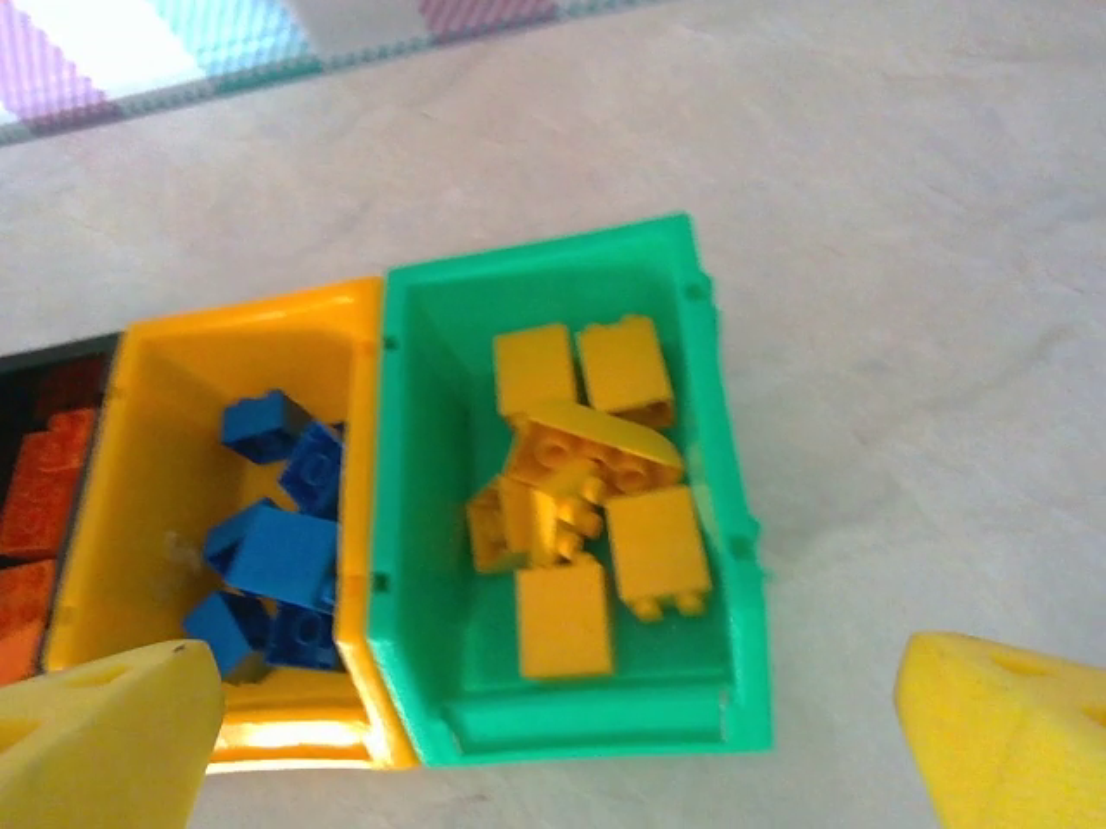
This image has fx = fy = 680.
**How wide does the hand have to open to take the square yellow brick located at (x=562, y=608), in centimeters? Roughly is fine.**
3 cm

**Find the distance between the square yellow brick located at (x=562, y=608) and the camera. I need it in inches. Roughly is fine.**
10 in

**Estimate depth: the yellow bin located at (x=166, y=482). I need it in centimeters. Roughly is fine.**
28 cm

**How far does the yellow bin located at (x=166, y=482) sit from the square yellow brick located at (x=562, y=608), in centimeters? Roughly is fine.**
18 cm

